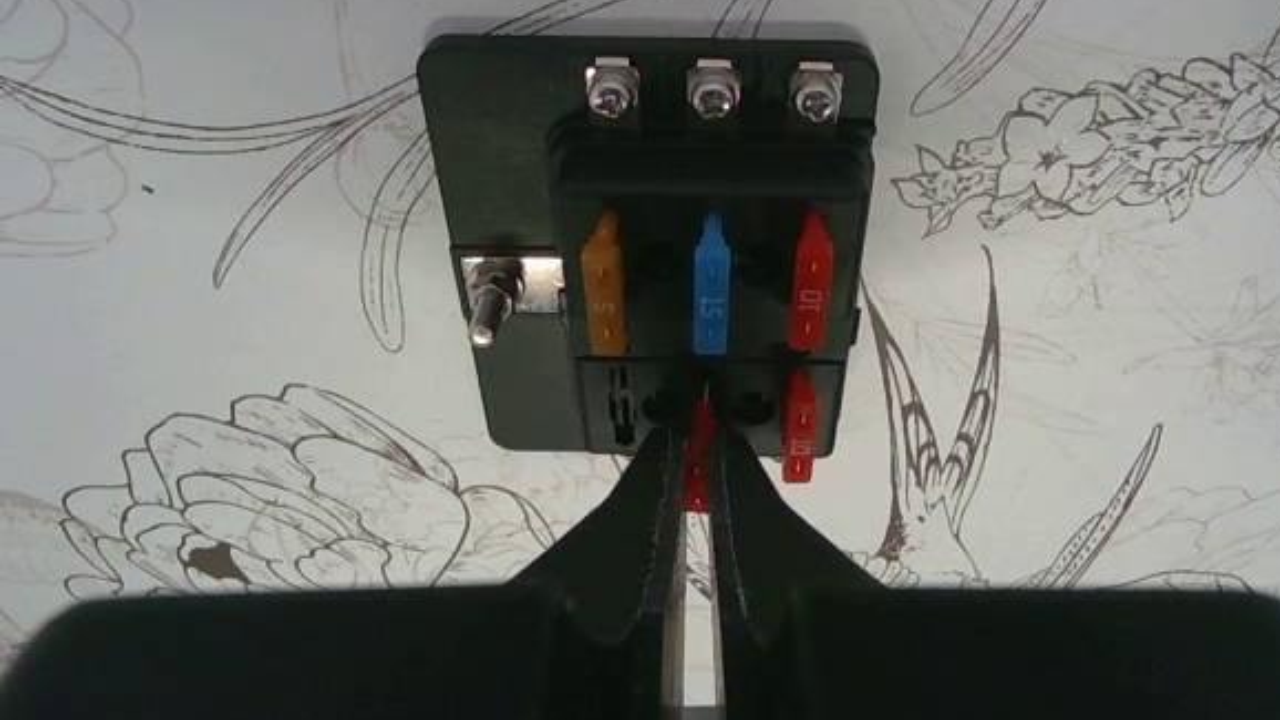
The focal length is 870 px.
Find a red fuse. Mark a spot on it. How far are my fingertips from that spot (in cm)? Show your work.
Where the fingertips would meet: at (673, 446), depth ≈ 15.0 cm
Red fuse: at (813, 249), depth ≈ 12.2 cm
Forward = object depth - fingertip depth = 12.2 - 15.0 = -2.8 cm
Right of the fingertips ≈ 2.1 cm
Down from the fingertips ≈ -3.1 cm
Distance = sqrt(forward^2 + right^2 + down^2) = sqrt((-2.8)^2 + 2.1^2 + (-3.1)^2) = 4.7 cm
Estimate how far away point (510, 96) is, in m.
0.13
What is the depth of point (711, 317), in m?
0.13
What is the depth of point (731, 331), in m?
0.14
